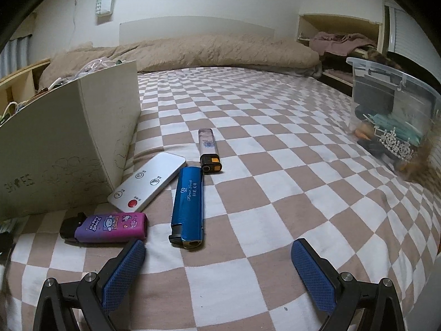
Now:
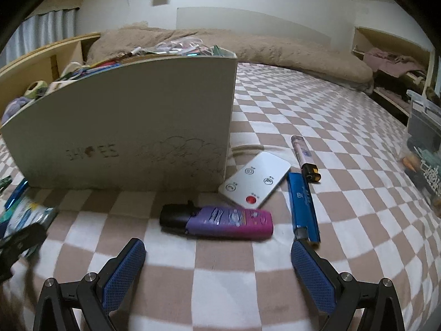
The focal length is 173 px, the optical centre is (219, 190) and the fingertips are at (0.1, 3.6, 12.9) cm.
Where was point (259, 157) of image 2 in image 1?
[154, 159]
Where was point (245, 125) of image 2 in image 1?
[154, 131]
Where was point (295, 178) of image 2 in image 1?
[185, 173]
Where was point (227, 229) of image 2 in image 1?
[102, 235]
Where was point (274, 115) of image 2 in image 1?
[191, 114]
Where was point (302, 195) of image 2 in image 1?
[186, 190]
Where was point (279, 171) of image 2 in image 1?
[170, 169]
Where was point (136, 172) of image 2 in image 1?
[49, 194]
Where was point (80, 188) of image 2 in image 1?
[24, 215]
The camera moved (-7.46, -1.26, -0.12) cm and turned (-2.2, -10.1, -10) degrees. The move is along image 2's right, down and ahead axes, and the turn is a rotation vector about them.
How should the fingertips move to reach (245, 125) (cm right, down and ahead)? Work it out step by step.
Match in image 1: (154, 131)
Lens distortion: too large to triangulate
Depth ≈ 24.3 cm
Right of the camera ≈ 3.8 cm
Down from the camera ≈ -9.6 cm
From the fingertips = (right, down, depth) − fingertips = (3.8, -9.6, 24.3) − (0.1, 3.6, 12.9) = (3.7, -13.2, 11.4) cm
Between the fingers? no
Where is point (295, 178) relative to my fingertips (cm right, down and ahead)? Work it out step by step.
Match in image 1: (185, 173)
Lens distortion: too large to triangulate
Depth ≈ 15.8 cm
Right of the camera ≈ 7.5 cm
Down from the camera ≈ -1.1 cm
From the fingertips = (right, down, depth) − fingertips = (7.5, -1.1, 15.8) − (0.1, 3.6, 12.9) = (7.4, -4.7, 2.9) cm
Between the fingers? no
